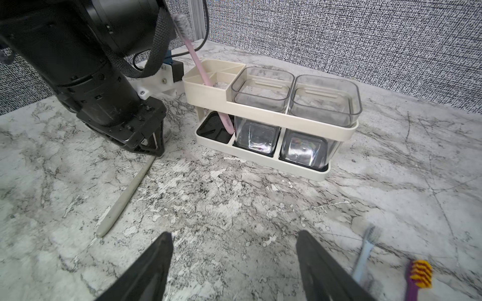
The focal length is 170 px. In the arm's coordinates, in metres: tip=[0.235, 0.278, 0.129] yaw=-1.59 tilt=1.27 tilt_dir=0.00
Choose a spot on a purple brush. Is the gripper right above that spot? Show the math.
Purple brush: pixel (417, 279)
Where the gripper would land: (239, 284)
Error right in the picture ≈ 0.175 m
Error up in the picture ≈ 0.004 m
Picture right, in the arm's axes = (cos(yaw), sin(yaw)) = (cos(-1.59), sin(-1.59)) = (-0.019, -1.000)
Picture up, in the arm's axes = (-sin(yaw), cos(yaw)) = (1.000, -0.019)
Move = error right × picture right + error up × picture up = 0.175 × (-0.019, -1.000) + 0.004 × (1.000, -0.019) = (0.001, -0.175) m
Target = tip + move = (0.235, 0.278) + (0.001, -0.175) = (0.236, 0.103) m
Length of the move = √(0.001² + (-0.175)²) = 0.175 m
Lined up (within 0.02 m)? 0.175 ≥ 0.02, so no
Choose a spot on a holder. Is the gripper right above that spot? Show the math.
Holder: pixel (261, 109)
Where the gripper would land: (239, 284)
Error right in the picture ≈ 0.030 m
Error up in the picture ≈ 0.149 m
Picture right, in the arm's axes = (cos(yaw), sin(yaw)) = (cos(-1.59), sin(-1.59)) = (-0.019, -1.000)
Picture up, in the arm's axes = (-sin(yaw), cos(yaw)) = (1.000, -0.019)
Move = error right × picture right + error up × picture up = 0.030 × (-0.019, -1.000) + 0.149 × (1.000, -0.019) = (0.148, -0.033) m
Target = tip + move = (0.235, 0.278) + (0.148, -0.033) = (0.383, 0.245) m
Length of the move = √(0.148² + (-0.033)²) = 0.152 m
Lined up (within 0.02 m)? 0.152 ≥ 0.02, so no
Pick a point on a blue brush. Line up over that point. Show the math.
Blue brush: pixel (364, 252)
Where the gripper would land: (239, 284)
Error right in the picture ≈ 0.142 m
Error up in the picture ≈ 0.029 m
Picture right, in the arm's axes = (cos(yaw), sin(yaw)) = (cos(-1.59), sin(-1.59)) = (-0.019, -1.000)
Picture up, in the arm's axes = (-sin(yaw), cos(yaw)) = (1.000, -0.019)
Move = error right × picture right + error up × picture up = 0.142 × (-0.019, -1.000) + 0.029 × (1.000, -0.019) = (0.026, -0.143) m
Target = tip + move = (0.235, 0.278) + (0.026, -0.143) = (0.261, 0.135) m
Length of the move = √(0.026² + (-0.143)²) = 0.145 m
Already lined up (within 0.02 m)? 0.145 ≥ 0.02, so no
